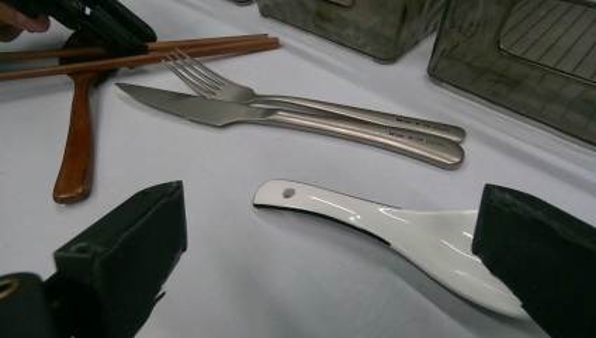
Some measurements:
Tell me the distance from the camera to the white spoon at pixel column 394, row 226. (in cm) Roughly is fine. Digits only. 13
What depth would a depth sensor at the camera report for the point at column 165, row 55 in cm? Roughly is fine. Digits only. 23
Given the point at column 324, row 95 and the point at column 287, row 220, return the one farther from the camera. point at column 324, row 95
Which one is farther, camera-wise: the point at column 572, row 75 or the point at column 322, row 57? point at column 322, row 57
Find the distance between the point at column 332, row 218 and the camera. (in cm) Roughly is fine. Digits only. 14
